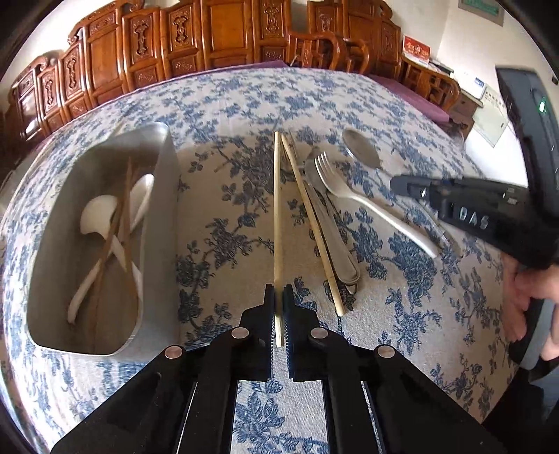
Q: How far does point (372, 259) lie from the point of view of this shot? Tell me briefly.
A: About 0.163 m.
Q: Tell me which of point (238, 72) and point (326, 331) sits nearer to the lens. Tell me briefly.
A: That's point (326, 331).
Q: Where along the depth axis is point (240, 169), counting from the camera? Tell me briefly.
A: Close to 0.210 m.
